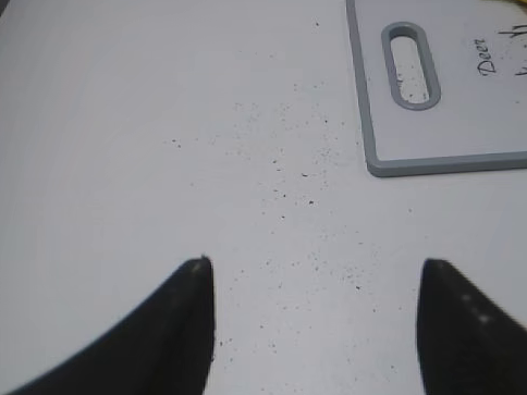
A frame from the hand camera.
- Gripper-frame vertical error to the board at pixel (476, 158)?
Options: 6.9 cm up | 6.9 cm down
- 6.9 cm down
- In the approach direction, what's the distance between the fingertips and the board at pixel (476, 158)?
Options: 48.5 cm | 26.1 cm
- 26.1 cm
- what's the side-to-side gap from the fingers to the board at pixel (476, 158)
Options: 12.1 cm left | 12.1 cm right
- 12.1 cm right
